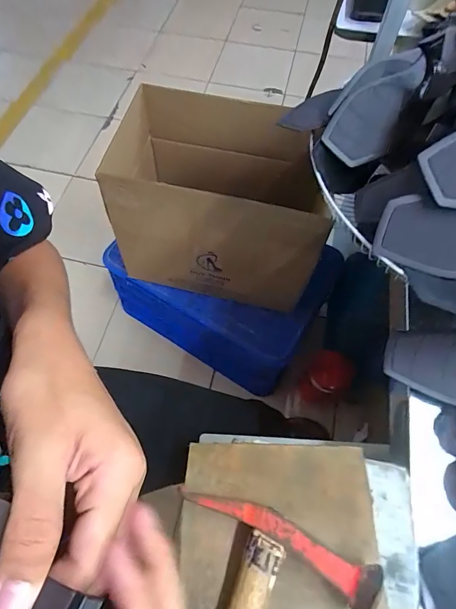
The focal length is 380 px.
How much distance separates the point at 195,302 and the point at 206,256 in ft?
0.574

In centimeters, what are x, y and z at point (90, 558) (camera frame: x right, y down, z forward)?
(-5.9, 10.8, 16.5)

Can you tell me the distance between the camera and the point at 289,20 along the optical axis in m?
1.959

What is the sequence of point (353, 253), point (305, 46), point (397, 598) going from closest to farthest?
point (397, 598) → point (353, 253) → point (305, 46)

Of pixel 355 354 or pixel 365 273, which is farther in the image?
pixel 355 354

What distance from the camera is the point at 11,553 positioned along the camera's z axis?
144 millimetres

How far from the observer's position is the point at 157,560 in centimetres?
17.6

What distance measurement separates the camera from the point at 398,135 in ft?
1.453

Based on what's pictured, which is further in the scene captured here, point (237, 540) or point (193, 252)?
point (193, 252)

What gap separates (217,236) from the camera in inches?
29.87

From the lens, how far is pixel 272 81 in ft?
6.249

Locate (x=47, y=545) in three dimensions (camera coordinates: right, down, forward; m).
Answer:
(-0.070, 0.093, 0.148)

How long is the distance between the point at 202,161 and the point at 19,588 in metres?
0.914

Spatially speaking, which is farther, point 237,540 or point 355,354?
point 355,354

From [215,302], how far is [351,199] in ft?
1.826

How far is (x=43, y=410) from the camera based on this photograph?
17.3cm

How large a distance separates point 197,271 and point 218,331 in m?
0.171

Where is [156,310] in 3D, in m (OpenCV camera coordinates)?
(-0.203, 0.014, 1.055)

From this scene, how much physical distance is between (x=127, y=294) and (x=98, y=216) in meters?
0.536

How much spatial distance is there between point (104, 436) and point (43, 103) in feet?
6.816

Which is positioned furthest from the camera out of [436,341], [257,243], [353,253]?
[353,253]

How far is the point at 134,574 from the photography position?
16.4 cm

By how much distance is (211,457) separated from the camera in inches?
12.89
